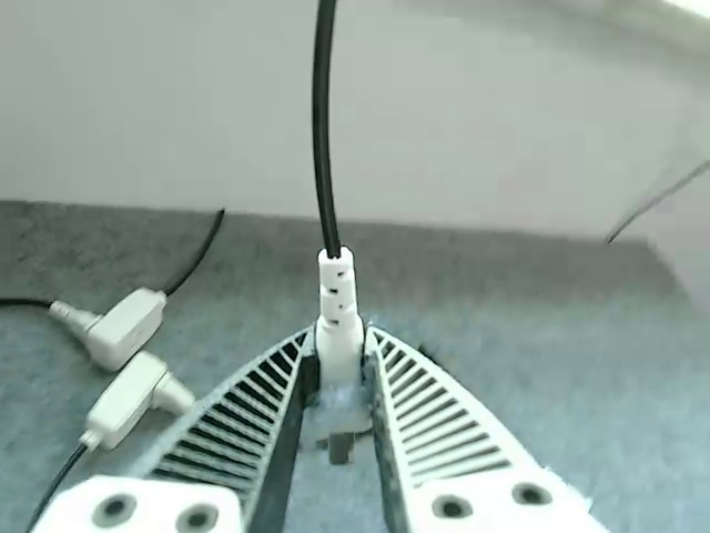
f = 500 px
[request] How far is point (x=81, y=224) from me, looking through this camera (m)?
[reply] 0.41 metres
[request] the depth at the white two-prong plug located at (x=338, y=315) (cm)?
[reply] 12 centimetres
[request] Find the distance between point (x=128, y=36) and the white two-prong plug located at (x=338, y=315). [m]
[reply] 0.31 metres
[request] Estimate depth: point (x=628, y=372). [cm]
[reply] 50 centimetres
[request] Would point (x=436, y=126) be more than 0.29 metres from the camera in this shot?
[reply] yep
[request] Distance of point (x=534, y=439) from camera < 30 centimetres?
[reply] nope
